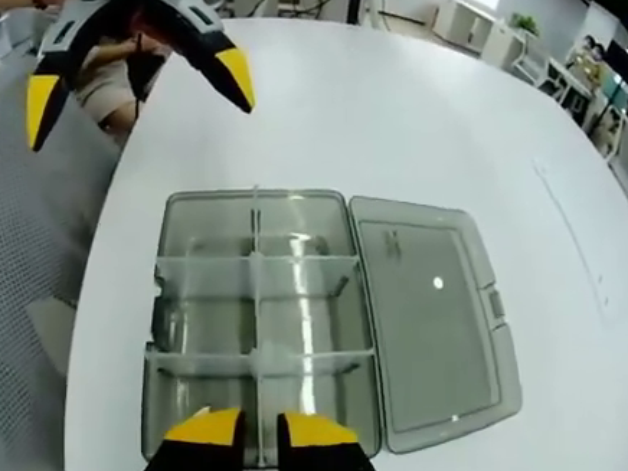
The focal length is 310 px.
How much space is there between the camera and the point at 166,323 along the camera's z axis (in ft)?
0.488

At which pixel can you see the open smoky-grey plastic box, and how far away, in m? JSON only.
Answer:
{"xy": [167, 234], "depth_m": 0.170}

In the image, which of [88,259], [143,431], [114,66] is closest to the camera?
[143,431]

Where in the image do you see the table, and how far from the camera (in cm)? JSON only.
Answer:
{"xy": [376, 111], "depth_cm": 36.6}

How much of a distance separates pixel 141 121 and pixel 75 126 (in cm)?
9.7

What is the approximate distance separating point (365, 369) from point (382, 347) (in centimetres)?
2.3

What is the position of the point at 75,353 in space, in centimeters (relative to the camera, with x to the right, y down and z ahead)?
(-16.4, 7.9, 15.2)

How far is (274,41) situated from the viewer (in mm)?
484

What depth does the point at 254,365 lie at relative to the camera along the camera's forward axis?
146 mm

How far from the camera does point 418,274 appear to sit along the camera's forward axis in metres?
0.205

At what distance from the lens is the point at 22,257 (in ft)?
0.497

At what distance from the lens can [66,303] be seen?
0.598 feet

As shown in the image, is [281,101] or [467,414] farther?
[281,101]

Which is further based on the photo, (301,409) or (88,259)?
(88,259)

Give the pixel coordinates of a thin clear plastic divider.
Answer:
[257,313]

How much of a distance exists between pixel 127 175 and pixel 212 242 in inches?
4.97

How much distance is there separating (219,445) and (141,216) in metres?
0.209

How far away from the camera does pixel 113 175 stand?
0.850 ft

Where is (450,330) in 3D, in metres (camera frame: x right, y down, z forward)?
(0.095, 0.061, 0.187)

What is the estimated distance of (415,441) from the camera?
0.429 feet
